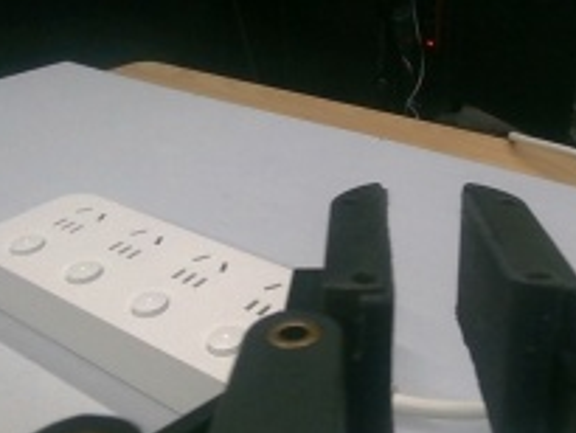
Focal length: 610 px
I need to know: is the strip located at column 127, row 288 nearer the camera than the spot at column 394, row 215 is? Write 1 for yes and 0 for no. 1
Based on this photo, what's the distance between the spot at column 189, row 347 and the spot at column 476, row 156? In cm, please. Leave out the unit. 32.9
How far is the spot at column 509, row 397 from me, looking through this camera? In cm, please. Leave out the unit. 7.6
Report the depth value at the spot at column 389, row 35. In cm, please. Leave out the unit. 199.6
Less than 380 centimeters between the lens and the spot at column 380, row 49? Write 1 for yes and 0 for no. 1
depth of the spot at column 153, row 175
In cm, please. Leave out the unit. 44.3
